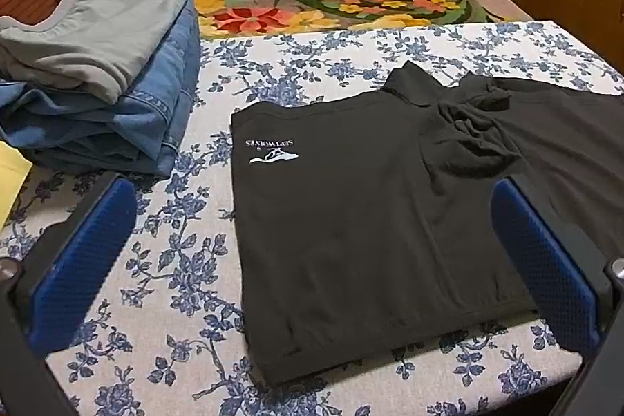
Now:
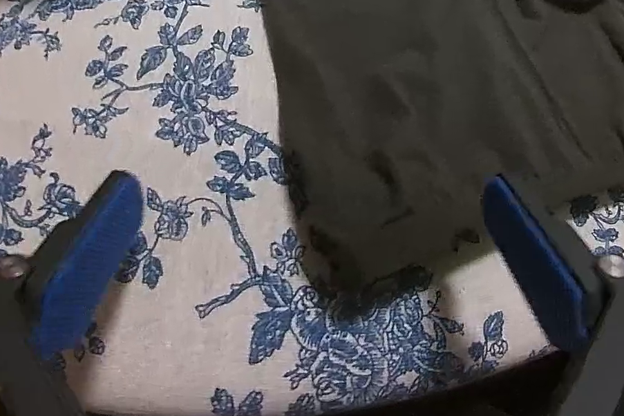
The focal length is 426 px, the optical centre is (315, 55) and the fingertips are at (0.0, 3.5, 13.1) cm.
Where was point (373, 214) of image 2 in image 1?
[281, 349]
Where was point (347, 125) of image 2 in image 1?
[279, 297]
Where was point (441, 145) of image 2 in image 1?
[340, 305]
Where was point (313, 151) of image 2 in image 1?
[255, 315]
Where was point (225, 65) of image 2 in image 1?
[210, 262]
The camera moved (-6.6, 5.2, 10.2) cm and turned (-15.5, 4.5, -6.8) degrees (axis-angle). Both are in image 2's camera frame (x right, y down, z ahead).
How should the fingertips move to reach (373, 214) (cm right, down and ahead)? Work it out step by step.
In image 1: (281, 349)
Lens distortion: too large to triangulate
Depth ≈ 11.5 cm
Right of the camera ≈ 1.7 cm
Down from the camera ≈ 4.5 cm
Offset = (right, down, depth) − fingertips = (1.7, 4.5, 11.5) − (0.0, 3.5, 13.1) = (1.7, 1.0, -1.6) cm
If I closed now, would that point be between the fingertips? yes
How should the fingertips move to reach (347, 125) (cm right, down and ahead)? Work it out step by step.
In image 1: (279, 297)
Lens distortion: too large to triangulate
Depth ≈ 15.0 cm
Right of the camera = (x − centre x) × depth / focal length = (347 − 315) × 15.0 / 426 = 1.1 cm
Down from the camera = (y − centre y) × depth / focal length = (125 − 55) × 15.0 / 426 = 2.5 cm
Offset = (right, down, depth) − fingertips = (1.1, 2.5, 15.0) − (0.0, 3.5, 13.1) = (1.1, -1.0, 1.9) cm
If I closed now, would that point be between the fingertips? no
